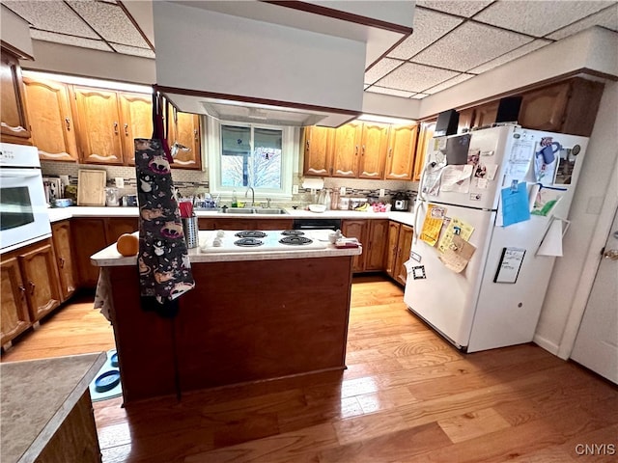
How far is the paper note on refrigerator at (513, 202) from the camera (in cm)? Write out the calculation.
Endpoints: (515, 184), (515, 224)
Physical size ≈ 28.6 cm
Size in the image = 224 − 184 = 40 px
Focal length ≈ 270 px
Distance from the camera = focal length × physical size / size in the image = 270 × 28.6 / 40 = 193.1 cm
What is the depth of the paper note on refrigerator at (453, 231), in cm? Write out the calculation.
Endpoints: (456, 218), (443, 252)
Physical size ≈ 30.2 cm
Size in the image = √((456 − 443)² + (252 − 218)²) = 36 px
Distance from the camera = focal length × physical size / size in the image = 270 × 30.2 / 36 = 226.5 cm
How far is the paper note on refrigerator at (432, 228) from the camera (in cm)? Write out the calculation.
Endpoints: (438, 205), (427, 244)
Physical size ≈ 36.6 cm
Size in the image = √((438 − 427)² + (244 − 205)²) = 41 px
Distance from the camera = focal length × physical size / size in the image = 270 × 36.6 / 41 = 241.0 cm
